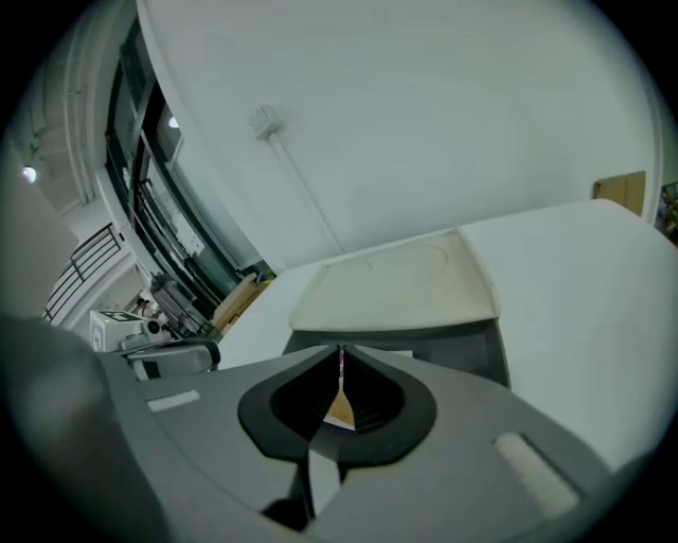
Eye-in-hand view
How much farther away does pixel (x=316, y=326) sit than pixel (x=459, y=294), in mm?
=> Approximately 69mm.
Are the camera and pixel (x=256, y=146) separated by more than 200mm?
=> Yes.
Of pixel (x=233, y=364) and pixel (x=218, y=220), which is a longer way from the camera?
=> pixel (x=218, y=220)
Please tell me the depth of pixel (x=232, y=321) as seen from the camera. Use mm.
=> Roughly 581mm.
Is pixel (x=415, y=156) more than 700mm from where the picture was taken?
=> No.
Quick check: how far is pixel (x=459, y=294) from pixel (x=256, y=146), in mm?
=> About 662mm.
